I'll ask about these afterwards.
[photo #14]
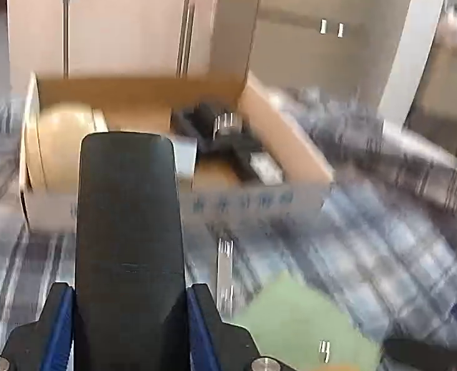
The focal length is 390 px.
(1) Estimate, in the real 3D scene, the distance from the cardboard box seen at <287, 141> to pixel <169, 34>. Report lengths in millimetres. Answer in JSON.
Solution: {"result_mm": 1479}
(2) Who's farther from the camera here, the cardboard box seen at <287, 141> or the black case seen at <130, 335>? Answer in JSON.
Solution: {"result": "cardboard box"}
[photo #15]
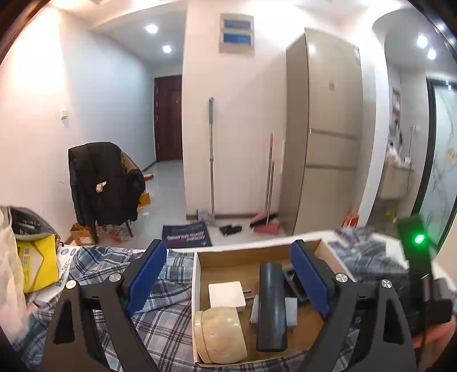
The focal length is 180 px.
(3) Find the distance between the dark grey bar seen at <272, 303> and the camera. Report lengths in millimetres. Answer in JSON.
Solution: {"result_mm": 193}
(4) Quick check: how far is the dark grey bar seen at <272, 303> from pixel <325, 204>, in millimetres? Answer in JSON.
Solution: {"result_mm": 1303}
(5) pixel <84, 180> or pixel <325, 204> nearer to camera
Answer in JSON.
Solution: {"result": "pixel <84, 180>"}
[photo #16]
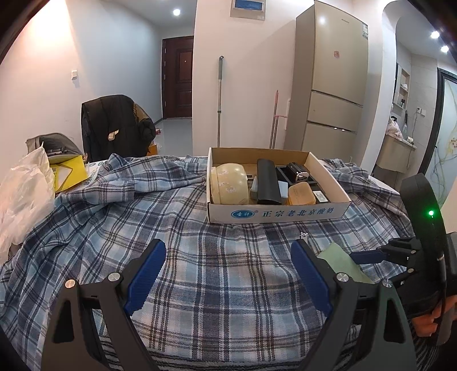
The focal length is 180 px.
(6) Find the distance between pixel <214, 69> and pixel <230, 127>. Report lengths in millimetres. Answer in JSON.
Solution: {"result_mm": 600}
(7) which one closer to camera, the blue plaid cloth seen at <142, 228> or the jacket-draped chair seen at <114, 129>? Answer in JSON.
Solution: {"result": "blue plaid cloth"}
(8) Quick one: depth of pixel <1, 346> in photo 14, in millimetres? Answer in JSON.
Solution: {"result_mm": 157}
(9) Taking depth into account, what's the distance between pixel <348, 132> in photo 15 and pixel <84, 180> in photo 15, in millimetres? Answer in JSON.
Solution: {"result_mm": 2013}
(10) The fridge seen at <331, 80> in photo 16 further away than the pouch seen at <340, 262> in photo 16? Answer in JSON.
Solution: {"result": true}
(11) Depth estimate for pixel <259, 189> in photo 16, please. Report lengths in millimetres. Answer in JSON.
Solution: {"result_mm": 269}
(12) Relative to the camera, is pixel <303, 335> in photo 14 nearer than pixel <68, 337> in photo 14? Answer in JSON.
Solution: {"result": false}
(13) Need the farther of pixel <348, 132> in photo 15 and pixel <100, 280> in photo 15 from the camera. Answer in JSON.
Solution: {"result": "pixel <348, 132> in photo 15"}
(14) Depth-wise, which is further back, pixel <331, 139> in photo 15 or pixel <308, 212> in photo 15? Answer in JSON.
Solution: {"result": "pixel <308, 212> in photo 15"}
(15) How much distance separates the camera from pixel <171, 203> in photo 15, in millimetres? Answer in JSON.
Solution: {"result_mm": 2136}
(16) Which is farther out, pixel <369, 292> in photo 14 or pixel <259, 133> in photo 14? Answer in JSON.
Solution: {"result": "pixel <259, 133> in photo 14"}
